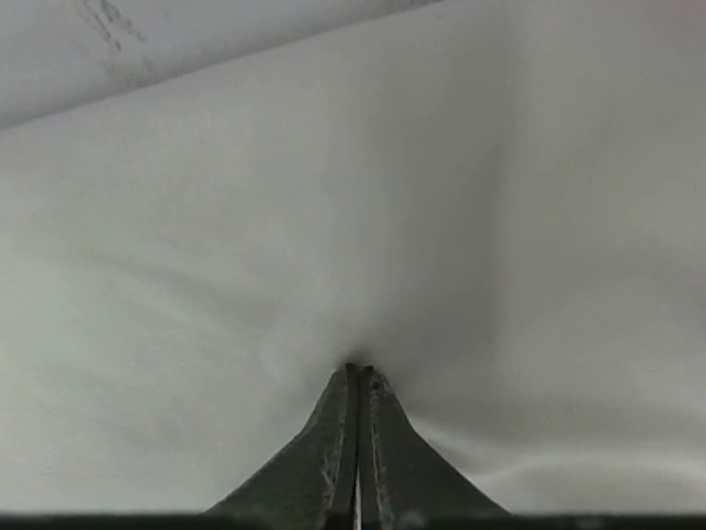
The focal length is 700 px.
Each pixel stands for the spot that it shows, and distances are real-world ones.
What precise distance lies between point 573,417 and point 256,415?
0.069m

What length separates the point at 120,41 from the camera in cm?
13.1

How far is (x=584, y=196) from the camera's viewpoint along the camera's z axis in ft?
0.437

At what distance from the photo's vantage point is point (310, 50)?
0.128 metres

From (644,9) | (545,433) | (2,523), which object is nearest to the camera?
(2,523)

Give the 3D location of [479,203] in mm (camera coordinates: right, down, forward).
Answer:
(24, -12, 135)

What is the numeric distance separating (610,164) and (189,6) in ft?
0.273

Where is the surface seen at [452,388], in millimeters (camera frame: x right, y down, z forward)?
(21, 27, 148)

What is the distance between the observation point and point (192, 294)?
0.478 ft

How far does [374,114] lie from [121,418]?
0.089 meters

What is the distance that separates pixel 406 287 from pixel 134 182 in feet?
0.189

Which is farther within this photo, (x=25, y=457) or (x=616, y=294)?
(x=25, y=457)

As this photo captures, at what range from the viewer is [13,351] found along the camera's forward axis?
15.4 centimetres

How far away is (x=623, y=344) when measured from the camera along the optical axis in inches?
5.57

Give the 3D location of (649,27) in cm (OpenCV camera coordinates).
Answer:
(5.3, -4.2, 12.3)

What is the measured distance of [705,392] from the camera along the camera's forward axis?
0.142 metres

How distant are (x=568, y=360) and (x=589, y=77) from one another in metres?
0.057

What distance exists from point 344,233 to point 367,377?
29 millimetres

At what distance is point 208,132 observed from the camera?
0.441 feet

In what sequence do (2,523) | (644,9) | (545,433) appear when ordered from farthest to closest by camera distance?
(545,433)
(644,9)
(2,523)

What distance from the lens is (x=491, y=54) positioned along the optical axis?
0.413 feet

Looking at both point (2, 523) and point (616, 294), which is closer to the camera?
point (2, 523)
